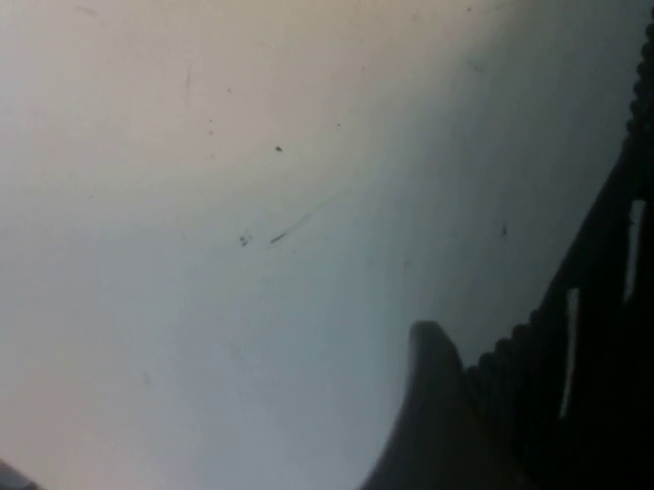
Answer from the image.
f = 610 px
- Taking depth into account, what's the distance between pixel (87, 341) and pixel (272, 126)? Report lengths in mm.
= 101
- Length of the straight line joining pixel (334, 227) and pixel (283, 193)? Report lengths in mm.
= 19
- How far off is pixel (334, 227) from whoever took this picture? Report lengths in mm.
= 191
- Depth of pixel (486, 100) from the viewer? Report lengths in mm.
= 176
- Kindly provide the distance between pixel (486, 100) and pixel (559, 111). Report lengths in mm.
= 20
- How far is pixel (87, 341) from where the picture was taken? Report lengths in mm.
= 218
